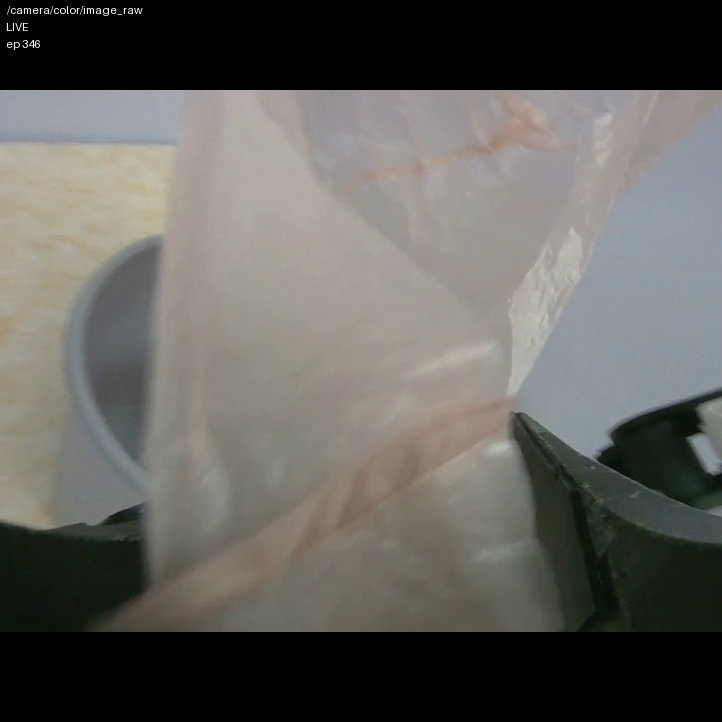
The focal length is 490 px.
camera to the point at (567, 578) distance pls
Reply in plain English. The point at (567, 578) sits about 3.7 in away.
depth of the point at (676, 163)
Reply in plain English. Looks like 22.5 in.
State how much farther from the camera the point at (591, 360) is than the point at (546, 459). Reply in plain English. 25.4 in farther.
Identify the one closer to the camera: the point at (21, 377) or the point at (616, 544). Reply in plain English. The point at (616, 544) sits closer.
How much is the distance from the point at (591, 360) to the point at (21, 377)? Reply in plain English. Best guess: 29.6 in.
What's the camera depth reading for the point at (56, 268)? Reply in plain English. That's 24.0 in.
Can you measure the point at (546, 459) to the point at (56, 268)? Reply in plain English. The distance is about 25.8 in.
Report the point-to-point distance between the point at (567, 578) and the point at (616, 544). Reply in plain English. About 1.1 in, straight-line.
